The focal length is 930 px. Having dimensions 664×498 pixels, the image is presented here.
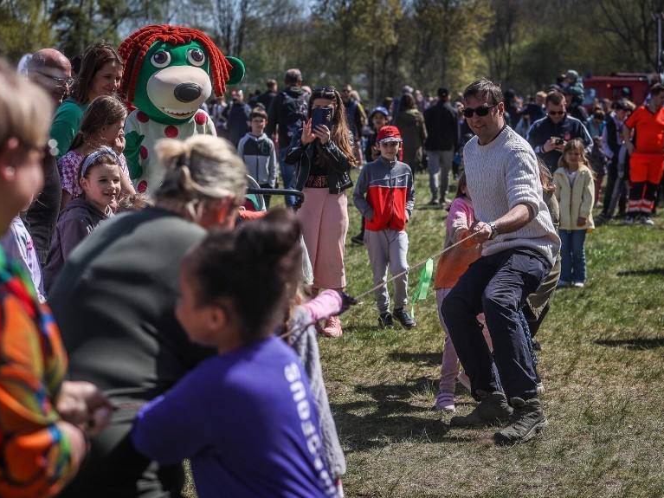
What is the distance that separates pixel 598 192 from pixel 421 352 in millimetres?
10754

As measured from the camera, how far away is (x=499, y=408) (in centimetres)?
560

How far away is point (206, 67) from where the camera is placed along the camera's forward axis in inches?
250

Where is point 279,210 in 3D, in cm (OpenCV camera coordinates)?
(-13, -9, 223)

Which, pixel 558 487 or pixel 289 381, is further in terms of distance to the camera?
pixel 558 487

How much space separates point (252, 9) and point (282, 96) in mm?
35101

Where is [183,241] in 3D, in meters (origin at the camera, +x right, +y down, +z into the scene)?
(-0.37, -0.02, 2.29)

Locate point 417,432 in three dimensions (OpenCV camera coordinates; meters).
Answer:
(0.52, 1.10, 5.62)

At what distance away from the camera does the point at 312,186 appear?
7.86 m

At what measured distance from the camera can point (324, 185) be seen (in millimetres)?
7851

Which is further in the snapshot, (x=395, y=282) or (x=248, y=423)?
(x=395, y=282)

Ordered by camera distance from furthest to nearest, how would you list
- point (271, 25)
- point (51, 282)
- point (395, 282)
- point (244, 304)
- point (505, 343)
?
point (271, 25) > point (395, 282) > point (505, 343) > point (51, 282) > point (244, 304)

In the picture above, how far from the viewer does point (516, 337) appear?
5.25 m

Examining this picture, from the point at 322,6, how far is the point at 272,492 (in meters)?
43.5

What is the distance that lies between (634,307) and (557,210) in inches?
98.9

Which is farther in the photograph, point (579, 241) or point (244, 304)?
point (579, 241)

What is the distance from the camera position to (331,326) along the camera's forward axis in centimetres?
780

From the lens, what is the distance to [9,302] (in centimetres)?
166

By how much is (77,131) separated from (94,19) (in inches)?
1180

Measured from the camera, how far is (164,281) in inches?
89.3

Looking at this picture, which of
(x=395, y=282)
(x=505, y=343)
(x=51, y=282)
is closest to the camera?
(x=51, y=282)

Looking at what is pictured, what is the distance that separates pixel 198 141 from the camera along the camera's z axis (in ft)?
7.74

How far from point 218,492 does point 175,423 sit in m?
0.24
